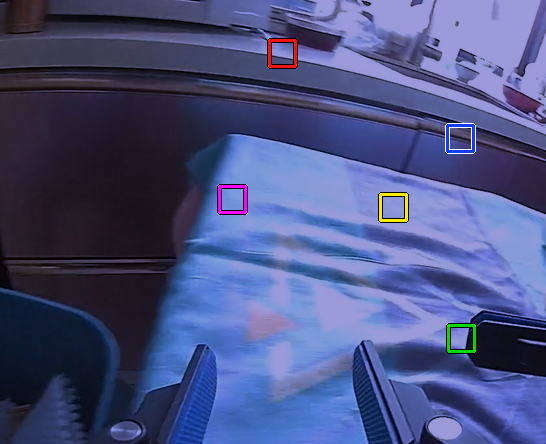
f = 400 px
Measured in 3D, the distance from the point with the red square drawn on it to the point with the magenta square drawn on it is three hundred fifty-five millimetres.
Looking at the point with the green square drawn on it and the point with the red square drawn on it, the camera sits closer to the point with the green square drawn on it.
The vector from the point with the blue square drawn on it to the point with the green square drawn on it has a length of five hundred ninety-seven millimetres.
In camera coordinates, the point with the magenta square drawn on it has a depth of three hundred twenty-seven millimetres.
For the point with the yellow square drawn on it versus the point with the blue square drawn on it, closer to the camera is the point with the yellow square drawn on it.
